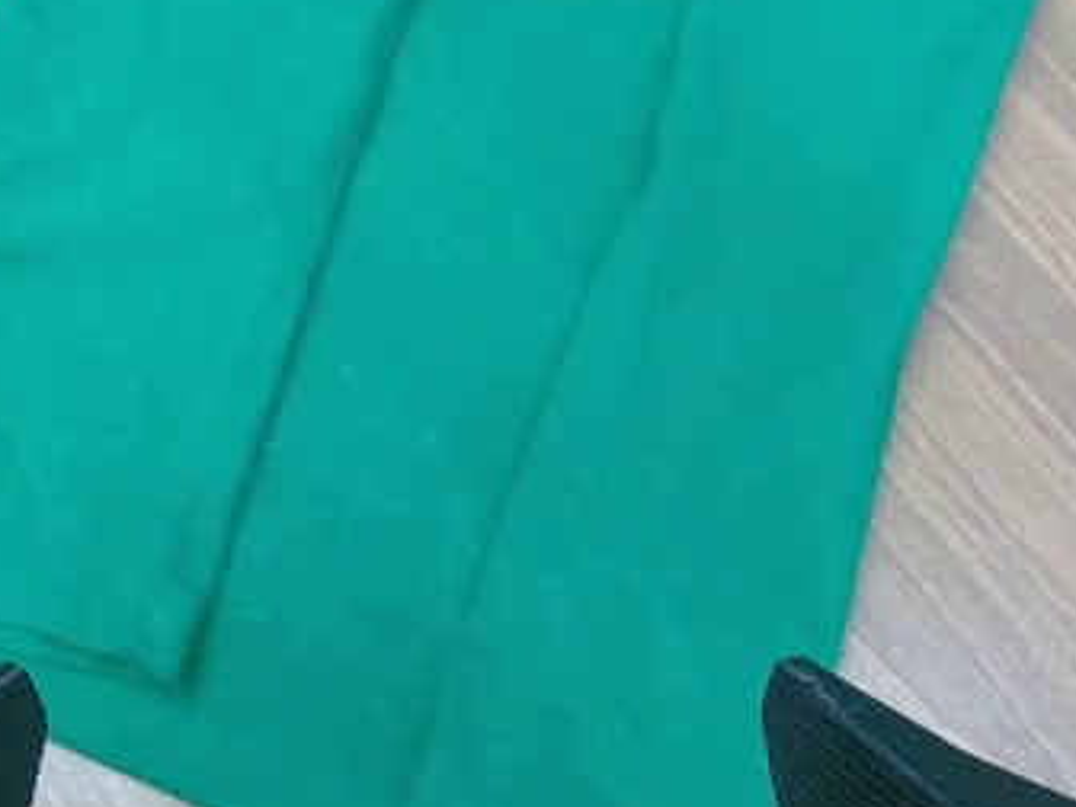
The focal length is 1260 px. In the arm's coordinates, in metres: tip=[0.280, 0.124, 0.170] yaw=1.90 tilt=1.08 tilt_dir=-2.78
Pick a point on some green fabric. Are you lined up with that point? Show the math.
Green fabric: at (366, 357)
Where the gripper would land if it went straight down: (462, 744)
Gap right in the picture ≈ -0.023 m
Gap up in the picture ≈ 0.097 m
Picture right, in the arm's axes = (cos(yaw), sin(yaw)) = (cos(1.90), sin(1.90)) = (-0.323, 0.946)
Picture up, in the arm's axes = (-sin(yaw), cos(yaw)) = (-0.946, -0.323)
Move = gap right * picture right + gap up * picture up = -0.023 * (-0.323, 0.946) + 0.097 * (-0.946, -0.323) = (-0.084, -0.053) m
New position = tip + move = (0.280, 0.124) + (-0.084, -0.053) = (0.196, 0.071) m
Length of the move = sqrt((-0.084)^2 + (-0.053)^2) = 0.099 m
Lined up (within 0.02 m)? 0.099 >= 0.02, so no
